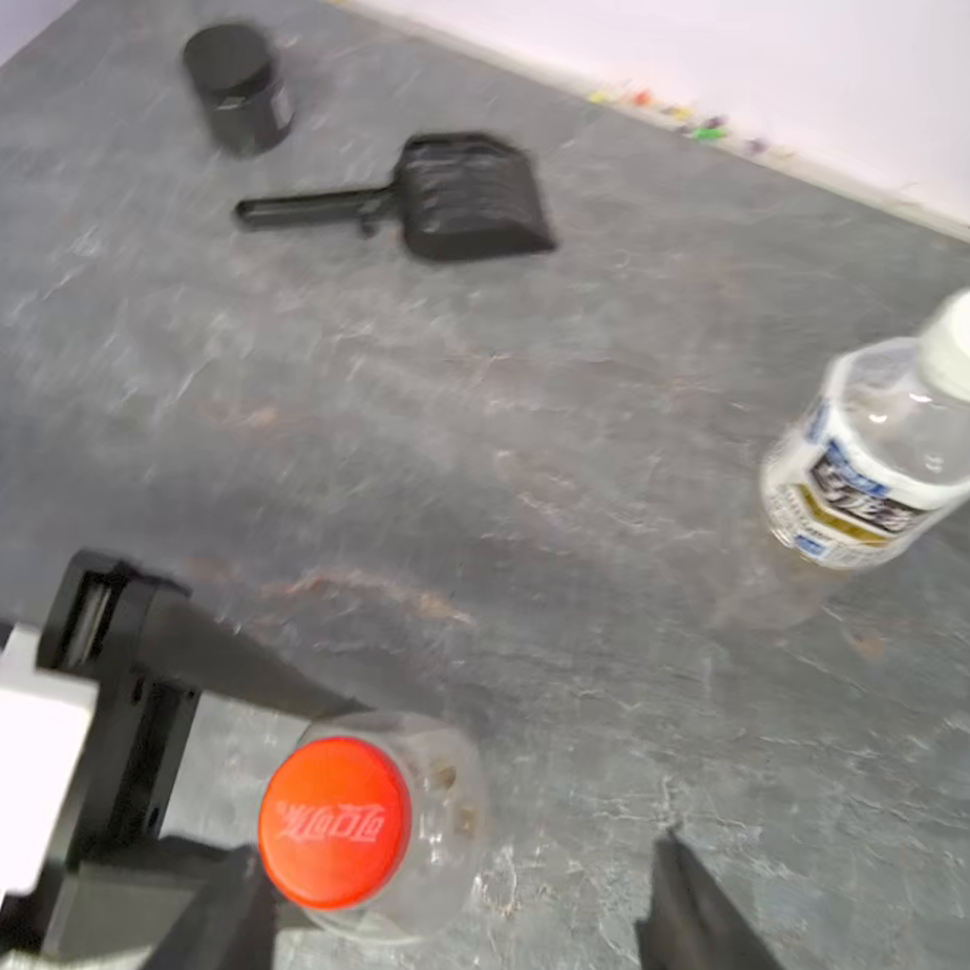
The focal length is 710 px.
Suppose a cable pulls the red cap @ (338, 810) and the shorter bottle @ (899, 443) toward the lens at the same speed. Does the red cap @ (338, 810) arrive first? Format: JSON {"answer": "yes"}
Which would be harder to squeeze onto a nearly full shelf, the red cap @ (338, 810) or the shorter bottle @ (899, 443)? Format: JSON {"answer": "the shorter bottle"}
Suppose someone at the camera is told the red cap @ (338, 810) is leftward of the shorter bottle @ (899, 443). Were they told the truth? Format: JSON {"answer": "yes"}
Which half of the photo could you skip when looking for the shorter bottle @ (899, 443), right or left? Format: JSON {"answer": "left"}
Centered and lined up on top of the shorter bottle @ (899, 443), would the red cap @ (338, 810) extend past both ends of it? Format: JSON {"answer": "no"}
